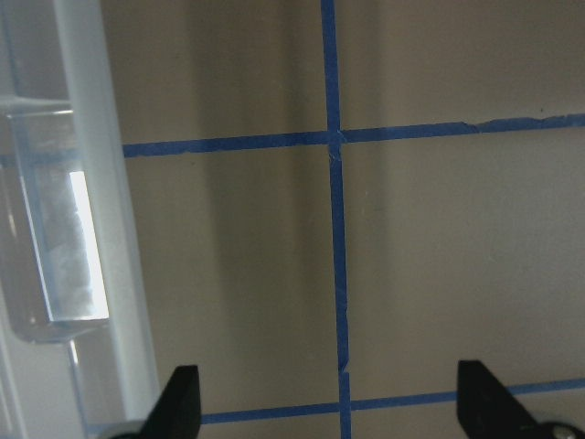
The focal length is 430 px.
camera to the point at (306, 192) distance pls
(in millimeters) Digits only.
341
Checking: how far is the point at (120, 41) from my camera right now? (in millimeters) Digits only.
311
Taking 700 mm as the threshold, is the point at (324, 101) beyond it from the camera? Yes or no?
no
